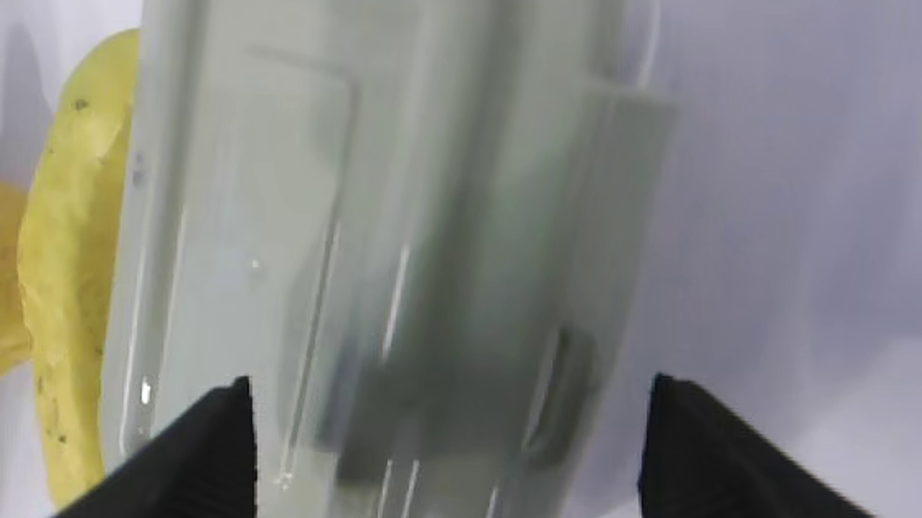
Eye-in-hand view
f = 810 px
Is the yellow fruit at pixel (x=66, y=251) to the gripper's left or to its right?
left

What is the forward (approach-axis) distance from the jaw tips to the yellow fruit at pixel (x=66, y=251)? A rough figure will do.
11 centimeters

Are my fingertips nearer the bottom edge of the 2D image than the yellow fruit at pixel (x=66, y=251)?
yes

